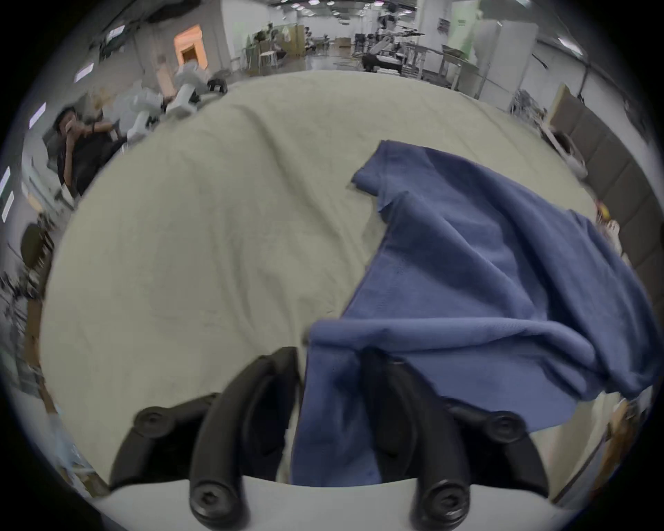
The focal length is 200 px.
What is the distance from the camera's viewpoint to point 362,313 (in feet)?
0.372

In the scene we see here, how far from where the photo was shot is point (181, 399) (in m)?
0.087

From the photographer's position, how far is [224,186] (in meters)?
0.169

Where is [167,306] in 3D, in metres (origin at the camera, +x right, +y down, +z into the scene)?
(-0.128, 0.031, 0.116)

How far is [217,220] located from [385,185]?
165mm

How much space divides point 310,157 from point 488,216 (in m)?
0.211

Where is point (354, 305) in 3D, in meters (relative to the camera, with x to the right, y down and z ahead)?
(0.014, 0.023, 0.116)

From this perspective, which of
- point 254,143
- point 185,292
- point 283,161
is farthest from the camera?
point 254,143

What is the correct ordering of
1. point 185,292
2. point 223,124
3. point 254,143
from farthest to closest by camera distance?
point 223,124
point 254,143
point 185,292

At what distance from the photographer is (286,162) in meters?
0.181

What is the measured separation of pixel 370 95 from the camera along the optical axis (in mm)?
302

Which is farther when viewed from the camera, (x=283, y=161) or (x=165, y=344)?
(x=283, y=161)

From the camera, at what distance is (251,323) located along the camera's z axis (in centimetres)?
11.2

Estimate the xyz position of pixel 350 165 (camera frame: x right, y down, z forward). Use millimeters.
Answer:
(19, -100, 178)

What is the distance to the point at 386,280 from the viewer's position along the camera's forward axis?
141mm

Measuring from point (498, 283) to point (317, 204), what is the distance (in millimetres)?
175

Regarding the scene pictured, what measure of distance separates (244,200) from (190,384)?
0.153m

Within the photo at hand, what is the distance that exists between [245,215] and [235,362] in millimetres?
113

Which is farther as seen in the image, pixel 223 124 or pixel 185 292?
pixel 223 124

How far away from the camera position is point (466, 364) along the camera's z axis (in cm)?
12.3

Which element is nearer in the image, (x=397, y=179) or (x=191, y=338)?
(x=191, y=338)

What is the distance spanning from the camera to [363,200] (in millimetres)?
156

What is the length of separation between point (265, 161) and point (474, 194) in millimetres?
244
